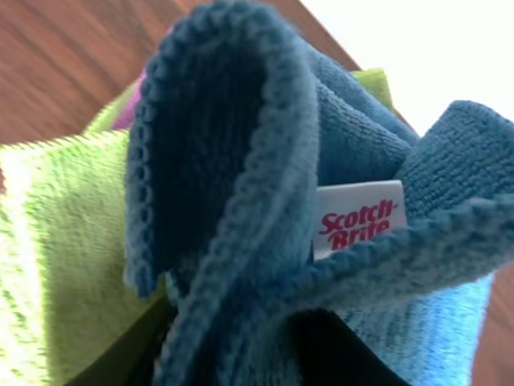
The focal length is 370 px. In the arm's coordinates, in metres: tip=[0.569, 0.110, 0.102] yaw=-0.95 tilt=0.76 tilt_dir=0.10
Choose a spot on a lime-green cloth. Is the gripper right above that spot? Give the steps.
Lime-green cloth: pixel (15, 265)
Where the gripper would land: (145, 280)
Error right in the image ≈ -0.052 m
Error up in the image ≈ 0.011 m
Image right, in the arm's axes = (cos(yaw), sin(yaw)) = (cos(-0.95), sin(-0.95)) = (0.582, -0.813)
Image up, in the arm's axes = (-sin(yaw), cos(yaw)) = (0.813, 0.582)
Move = error right × image right + error up × image up = -0.052 × (0.582, -0.813) + 0.011 × (0.813, 0.582) = (-0.021, 0.049) m
New position = tip + move = (0.569, 0.110) + (-0.021, 0.049) = (0.548, 0.159) m
Distance to move = √((-0.021)² + 0.049²) = 0.053 m
Lined up (within 0.02 m)? 0.053 ≥ 0.02, so no
